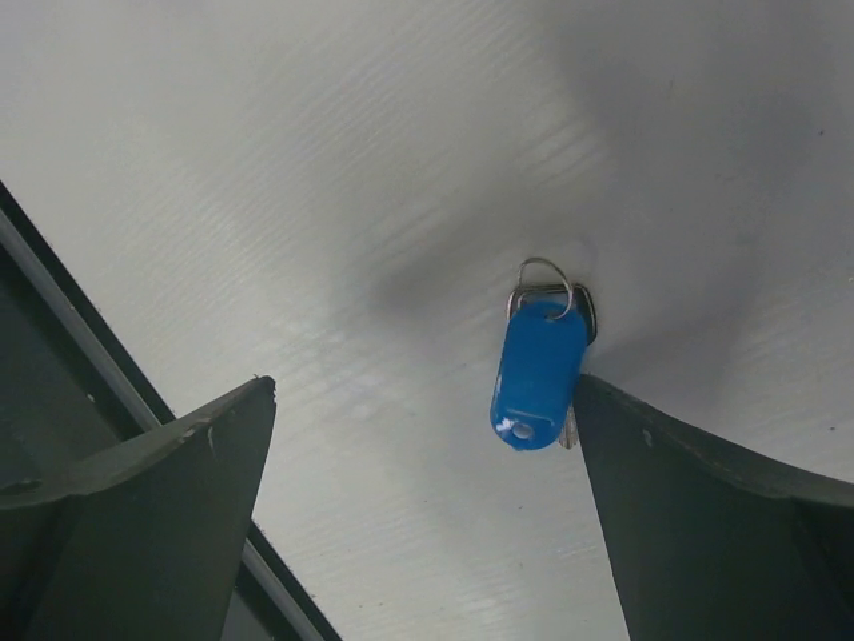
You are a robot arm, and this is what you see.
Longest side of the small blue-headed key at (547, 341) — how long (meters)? About 0.042 meters, I think.
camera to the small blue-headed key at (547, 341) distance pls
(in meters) It's 0.137 meters away.
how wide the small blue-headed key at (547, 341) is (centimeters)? I'd estimate 2.0 centimeters.
